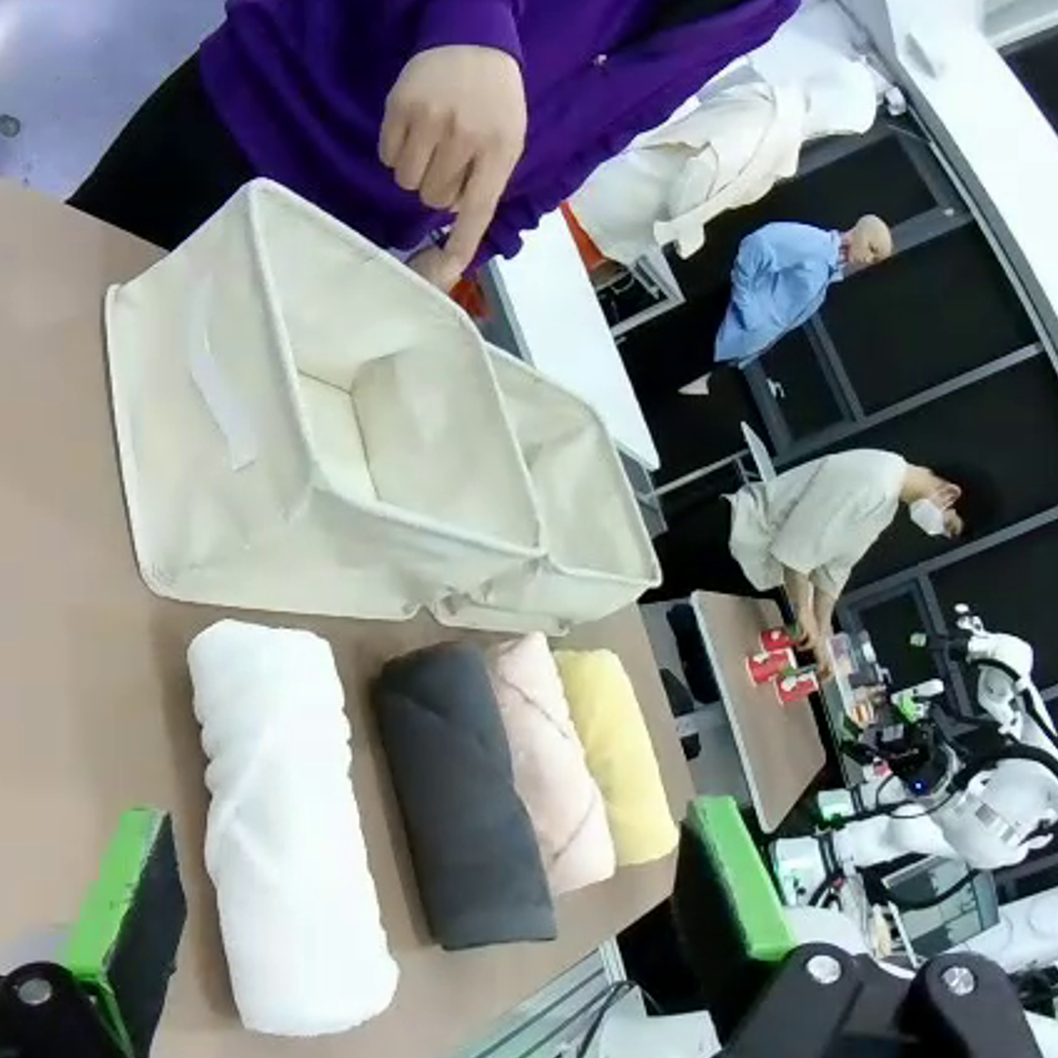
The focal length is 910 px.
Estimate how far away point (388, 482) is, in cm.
74.0
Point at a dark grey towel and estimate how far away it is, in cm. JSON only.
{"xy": [472, 842], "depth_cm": 57.3}
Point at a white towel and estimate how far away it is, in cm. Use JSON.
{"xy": [310, 961], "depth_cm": 40.4}
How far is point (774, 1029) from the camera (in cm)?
8.7
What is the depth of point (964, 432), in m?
3.931
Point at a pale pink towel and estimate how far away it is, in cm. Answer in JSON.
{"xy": [555, 784], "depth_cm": 70.9}
